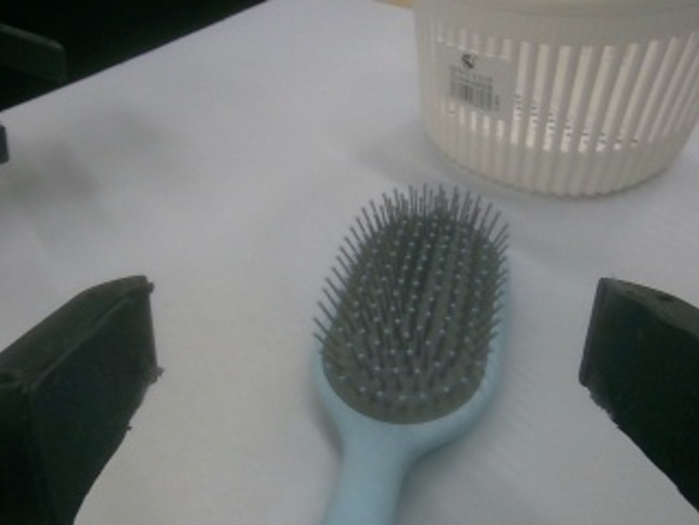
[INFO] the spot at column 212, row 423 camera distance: 19.0 centimeters
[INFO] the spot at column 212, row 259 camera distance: 25.8 centimeters
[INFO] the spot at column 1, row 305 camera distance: 25.1 centimeters
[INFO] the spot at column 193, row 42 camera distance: 49.6 centimeters
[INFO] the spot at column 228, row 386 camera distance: 20.1 centimeters
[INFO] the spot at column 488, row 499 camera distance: 16.1 centimeters
